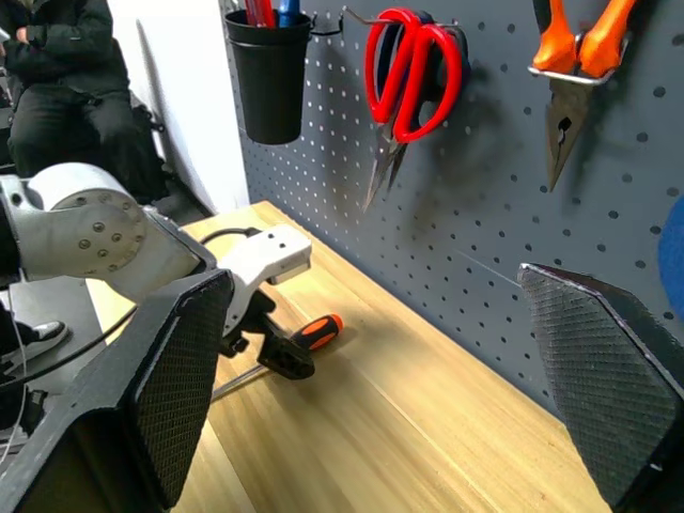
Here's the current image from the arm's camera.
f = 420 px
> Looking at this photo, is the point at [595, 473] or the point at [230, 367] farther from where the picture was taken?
the point at [230, 367]
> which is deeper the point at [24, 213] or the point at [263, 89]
the point at [263, 89]
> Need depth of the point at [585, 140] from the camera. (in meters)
0.254 meters
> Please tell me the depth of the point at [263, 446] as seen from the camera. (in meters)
0.344 meters
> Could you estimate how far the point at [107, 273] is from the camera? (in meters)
0.268 meters
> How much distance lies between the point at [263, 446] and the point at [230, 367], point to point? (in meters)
0.094 meters
